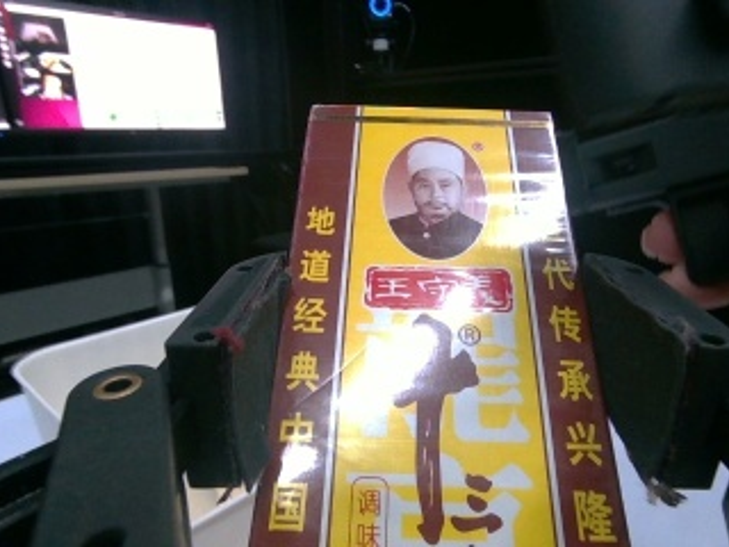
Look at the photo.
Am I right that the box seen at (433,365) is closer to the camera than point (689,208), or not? Yes.
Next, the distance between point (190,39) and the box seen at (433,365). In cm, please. 184 cm.
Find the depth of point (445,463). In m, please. 0.07 m.
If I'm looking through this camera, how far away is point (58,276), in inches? 69 in.
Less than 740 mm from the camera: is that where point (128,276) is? No.
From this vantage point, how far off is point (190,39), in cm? 164 cm.
